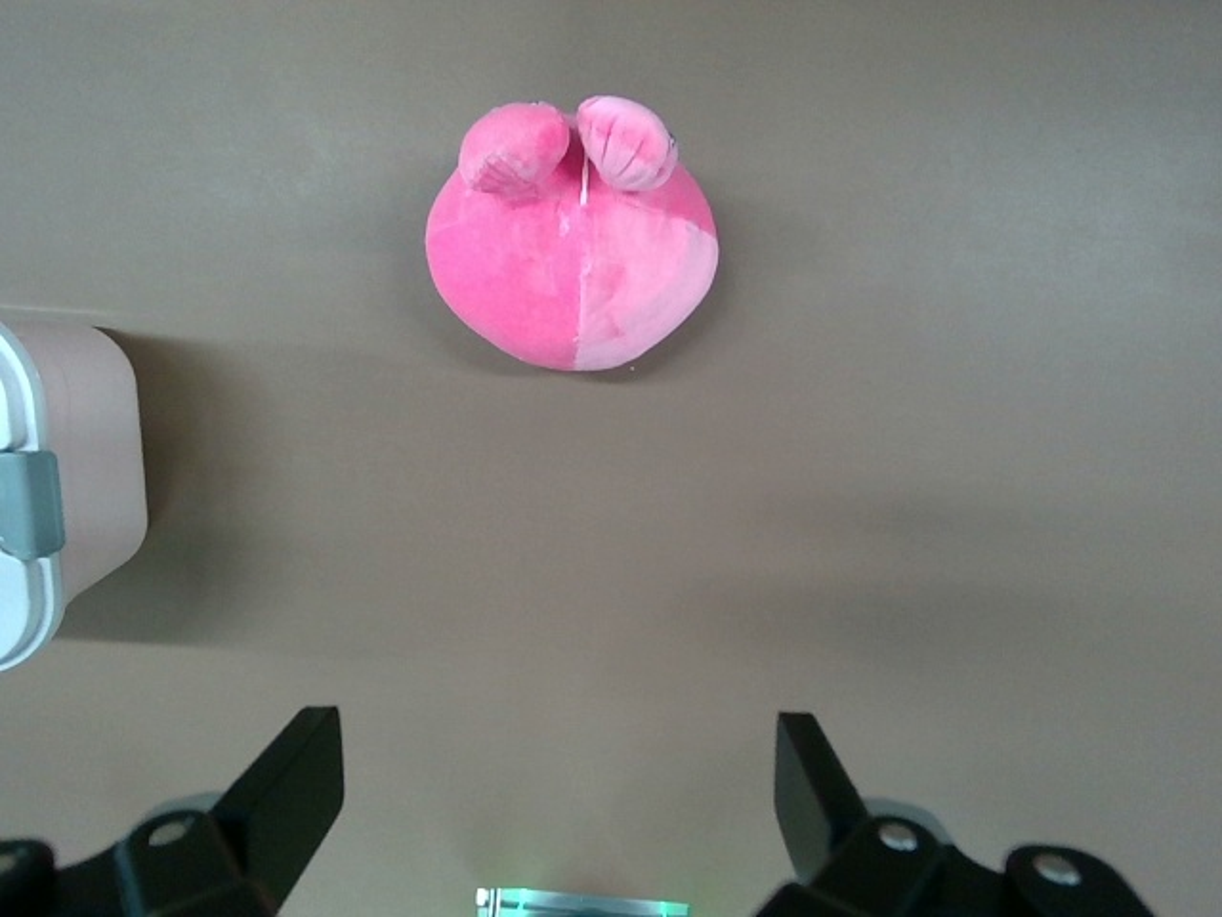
1. The toy — how wide is it in reality? No need to be exact. Don't use digits.
one hundred eighty-one millimetres
2. What's the camera's distance to the lid? No need to be exact. Don't use digits.
four hundred twenty millimetres
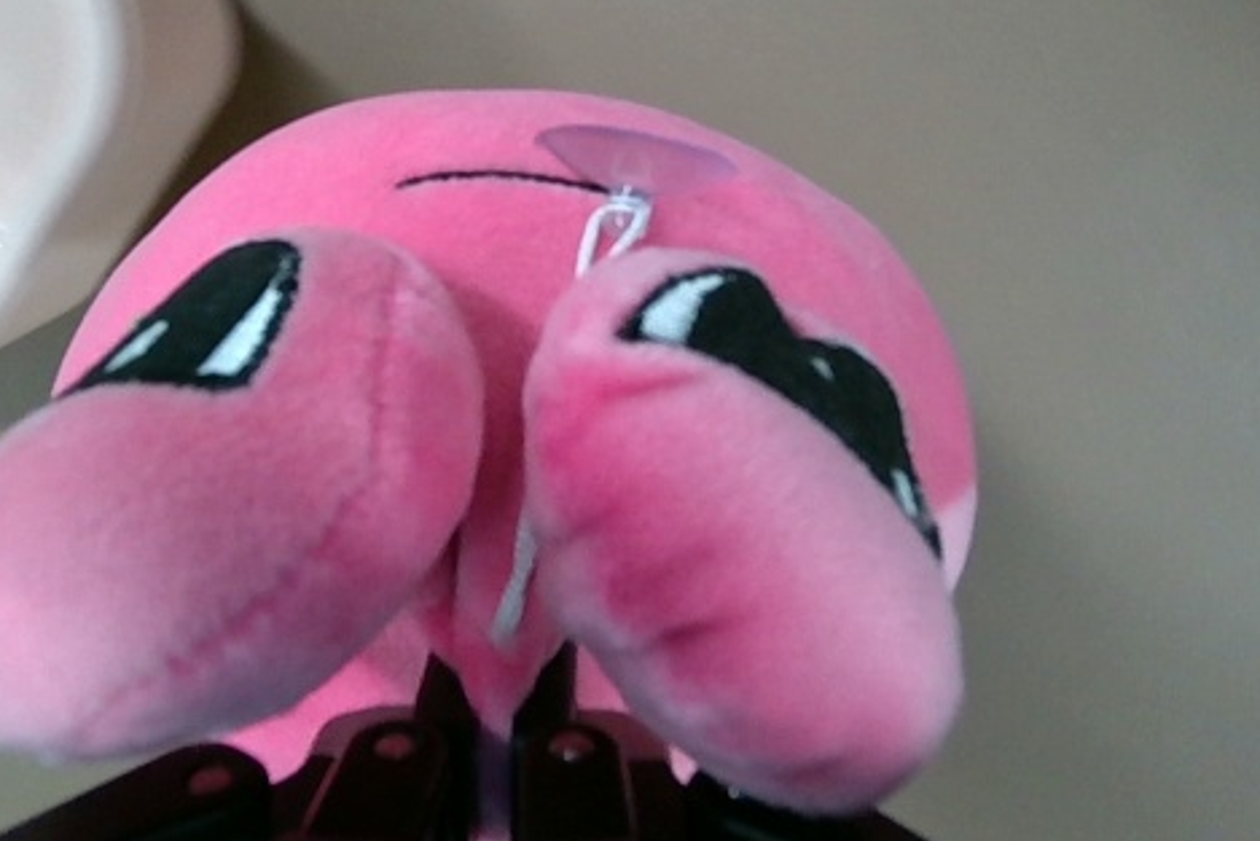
3. What's the camera's distance to the toy? No need to be exact. Don't use digits.
ninety-six millimetres
